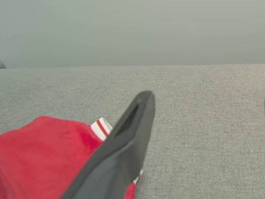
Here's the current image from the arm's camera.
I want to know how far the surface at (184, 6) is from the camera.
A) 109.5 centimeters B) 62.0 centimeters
B)
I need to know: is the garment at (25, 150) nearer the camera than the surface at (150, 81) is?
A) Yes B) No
A)
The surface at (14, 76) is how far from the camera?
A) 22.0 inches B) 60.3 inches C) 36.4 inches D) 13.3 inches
A)
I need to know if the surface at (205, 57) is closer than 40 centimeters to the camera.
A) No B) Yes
A)
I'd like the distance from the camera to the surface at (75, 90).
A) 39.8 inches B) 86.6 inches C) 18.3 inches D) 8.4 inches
C)
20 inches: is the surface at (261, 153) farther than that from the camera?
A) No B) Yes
A)
